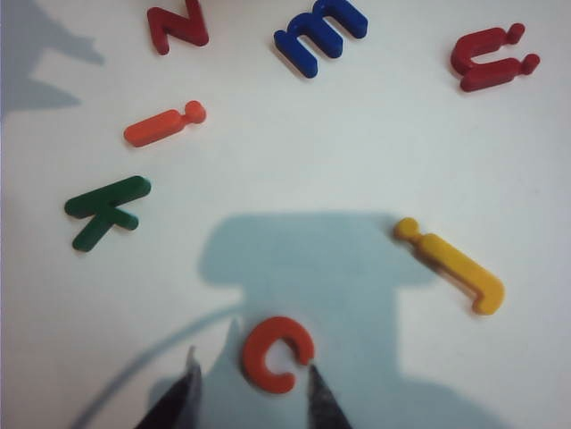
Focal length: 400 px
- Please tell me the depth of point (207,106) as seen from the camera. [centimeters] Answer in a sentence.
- The camera sees point (207,106) at a depth of 16.4 cm.
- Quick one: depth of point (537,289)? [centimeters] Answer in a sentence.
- From the lens, point (537,289) is about 13.6 cm away.
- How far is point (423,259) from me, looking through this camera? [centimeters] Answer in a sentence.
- Point (423,259) is at a depth of 14.2 cm.
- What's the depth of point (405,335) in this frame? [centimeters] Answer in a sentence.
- Along the camera's viewing axis, point (405,335) is 13.6 cm out.
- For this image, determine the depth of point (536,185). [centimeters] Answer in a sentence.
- Judging by eye, point (536,185) is 14.5 cm from the camera.
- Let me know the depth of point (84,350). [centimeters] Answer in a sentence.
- From where the picture was taken, point (84,350) is about 14.3 cm away.
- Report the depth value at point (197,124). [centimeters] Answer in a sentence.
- Along the camera's viewing axis, point (197,124) is 16.2 cm out.
